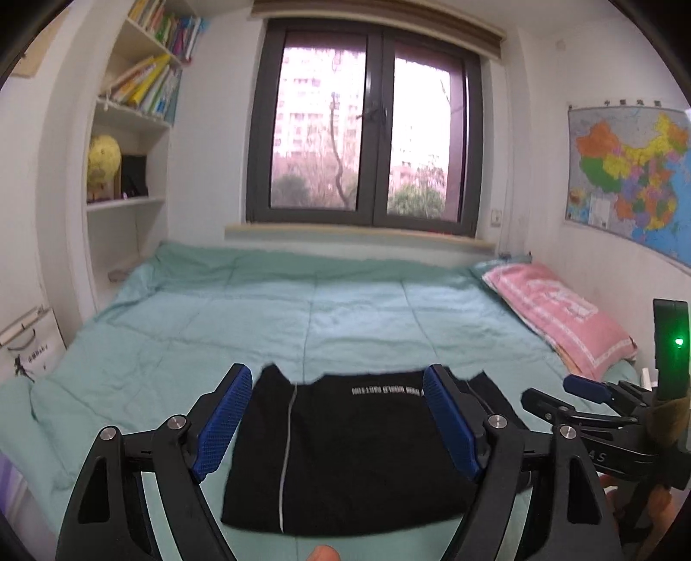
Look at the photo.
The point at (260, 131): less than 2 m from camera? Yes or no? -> yes
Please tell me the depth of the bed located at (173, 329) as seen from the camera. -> about 0.631 m
